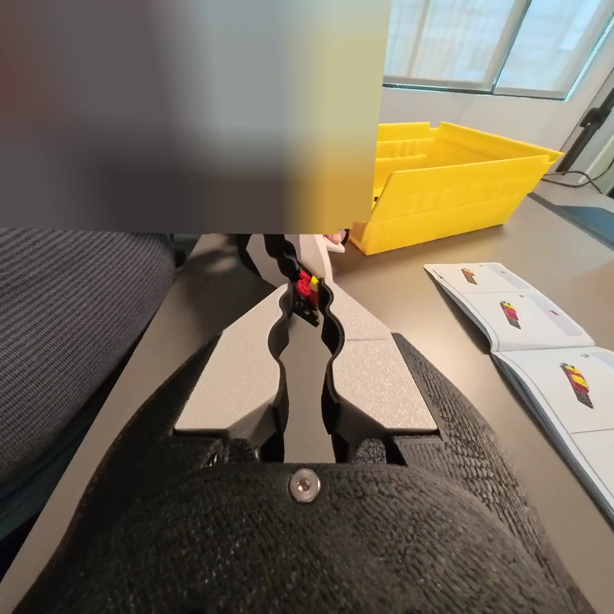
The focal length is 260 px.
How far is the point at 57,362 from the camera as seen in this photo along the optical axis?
160mm

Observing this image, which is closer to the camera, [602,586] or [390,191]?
[602,586]

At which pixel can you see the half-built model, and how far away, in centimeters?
(305,300), 14.8 centimeters

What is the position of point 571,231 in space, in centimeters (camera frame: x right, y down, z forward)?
(41.5, -11.9, 40.4)

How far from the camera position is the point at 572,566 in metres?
0.13

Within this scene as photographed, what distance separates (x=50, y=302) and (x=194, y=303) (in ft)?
0.34

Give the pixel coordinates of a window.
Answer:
[498,47]

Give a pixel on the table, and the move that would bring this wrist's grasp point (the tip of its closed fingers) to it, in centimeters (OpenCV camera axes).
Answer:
[398, 299], offset (9.6, 0.6, 11.6)

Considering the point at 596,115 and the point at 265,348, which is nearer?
the point at 265,348

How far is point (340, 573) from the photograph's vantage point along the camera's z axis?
0.04 m

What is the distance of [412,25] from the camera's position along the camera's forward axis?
2.05m

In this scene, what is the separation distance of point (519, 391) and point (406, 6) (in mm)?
3031

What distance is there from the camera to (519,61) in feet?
7.29

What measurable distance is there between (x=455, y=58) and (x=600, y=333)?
3059 millimetres

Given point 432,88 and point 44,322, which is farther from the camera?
point 432,88

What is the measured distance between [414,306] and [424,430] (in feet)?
0.71

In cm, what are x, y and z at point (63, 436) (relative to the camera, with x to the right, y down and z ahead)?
(-16.6, 8.8, 17.6)

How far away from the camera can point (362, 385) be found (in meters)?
0.07

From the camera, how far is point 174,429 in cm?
6.4

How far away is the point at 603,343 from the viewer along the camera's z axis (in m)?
0.24
